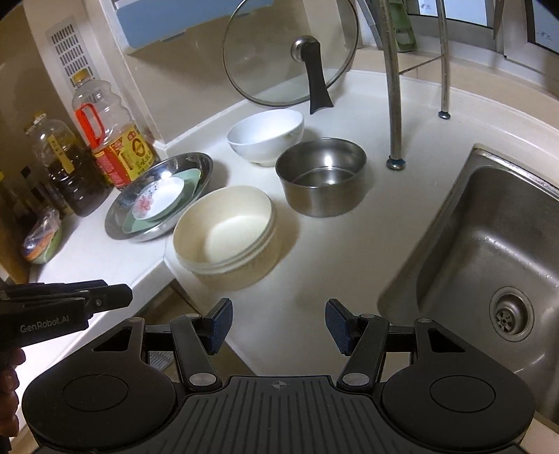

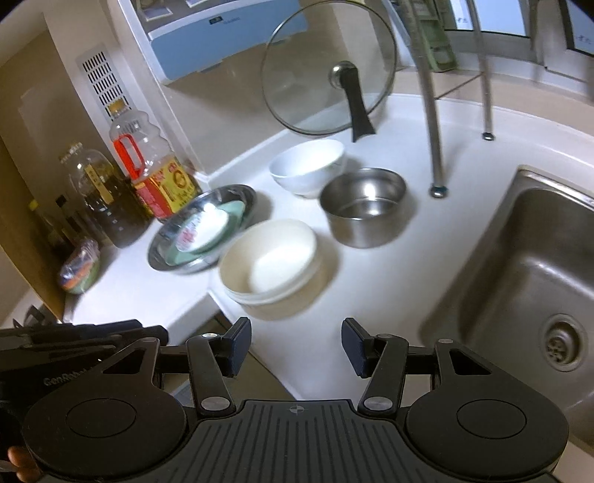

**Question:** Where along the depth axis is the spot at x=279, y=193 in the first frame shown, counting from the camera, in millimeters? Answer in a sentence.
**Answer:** The depth at the spot at x=279, y=193 in the first frame shown is 358 mm.

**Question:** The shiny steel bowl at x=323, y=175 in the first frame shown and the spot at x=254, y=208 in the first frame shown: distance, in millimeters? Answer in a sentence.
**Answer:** The shiny steel bowl at x=323, y=175 in the first frame shown and the spot at x=254, y=208 in the first frame shown sit about 115 mm from each other.

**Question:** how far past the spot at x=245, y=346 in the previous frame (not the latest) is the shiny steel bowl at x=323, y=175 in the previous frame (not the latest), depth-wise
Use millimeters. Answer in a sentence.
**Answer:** The shiny steel bowl at x=323, y=175 in the previous frame (not the latest) is farther from the camera than the spot at x=245, y=346 in the previous frame (not the latest) by 135 mm.

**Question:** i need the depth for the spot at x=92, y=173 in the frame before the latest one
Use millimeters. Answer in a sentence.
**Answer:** The distance between the lens and the spot at x=92, y=173 in the frame before the latest one is 491 mm.

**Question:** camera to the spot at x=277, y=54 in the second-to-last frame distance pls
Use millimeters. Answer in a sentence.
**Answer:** The distance from the camera to the spot at x=277, y=54 in the second-to-last frame is 513 mm.

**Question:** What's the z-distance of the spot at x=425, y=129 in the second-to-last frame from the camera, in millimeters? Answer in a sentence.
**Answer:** The depth of the spot at x=425, y=129 in the second-to-last frame is 393 mm.

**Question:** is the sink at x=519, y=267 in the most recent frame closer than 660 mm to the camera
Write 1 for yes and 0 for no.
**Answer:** 1

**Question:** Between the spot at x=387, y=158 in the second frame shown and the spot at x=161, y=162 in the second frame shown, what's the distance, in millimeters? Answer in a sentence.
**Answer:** The spot at x=387, y=158 in the second frame shown and the spot at x=161, y=162 in the second frame shown sit about 441 mm from each other.

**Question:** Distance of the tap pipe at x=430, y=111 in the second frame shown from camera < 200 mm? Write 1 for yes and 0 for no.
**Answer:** 0

